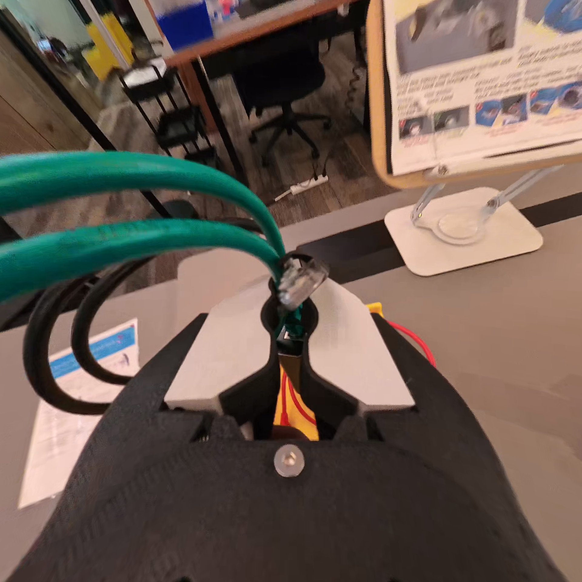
What is the depth value of the spot at (356, 148), in cm? -> 178.6
quick q: the spot at (183, 141) farther from cam than the spot at (399, 344)? (Y/N) -> Y
What's the camera depth reading for the spot at (216, 173), in cm? -> 6.9
